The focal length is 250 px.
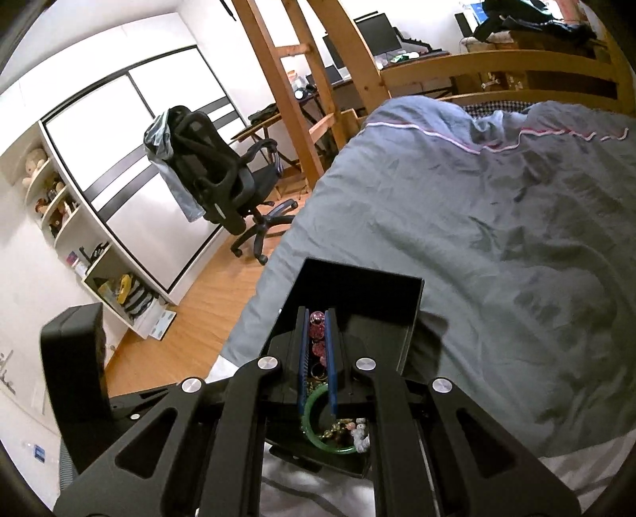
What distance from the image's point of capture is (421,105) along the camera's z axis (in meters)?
0.441

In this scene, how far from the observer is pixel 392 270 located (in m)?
0.275

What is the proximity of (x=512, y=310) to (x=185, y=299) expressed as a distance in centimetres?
196.3

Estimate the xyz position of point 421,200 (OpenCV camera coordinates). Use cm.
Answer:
(14.3, -7.9, 31.6)

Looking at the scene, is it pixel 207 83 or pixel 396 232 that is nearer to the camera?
pixel 396 232

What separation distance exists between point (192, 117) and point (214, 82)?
153.3 centimetres

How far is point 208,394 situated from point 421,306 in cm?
22.7

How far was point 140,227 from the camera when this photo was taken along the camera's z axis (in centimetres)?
150.2

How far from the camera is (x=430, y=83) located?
1.363 m

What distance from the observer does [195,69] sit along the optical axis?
171.9cm

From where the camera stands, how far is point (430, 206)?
1.002 ft

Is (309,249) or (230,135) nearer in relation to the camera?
(309,249)

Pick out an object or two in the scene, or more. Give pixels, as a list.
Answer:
- beads [317,318]

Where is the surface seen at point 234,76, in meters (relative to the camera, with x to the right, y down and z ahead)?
(-0.858, -1.846, 1.909)

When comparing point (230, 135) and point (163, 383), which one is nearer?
point (163, 383)

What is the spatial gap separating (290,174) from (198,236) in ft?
3.644

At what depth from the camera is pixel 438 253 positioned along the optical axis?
0.807 feet

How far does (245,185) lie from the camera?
126.8cm
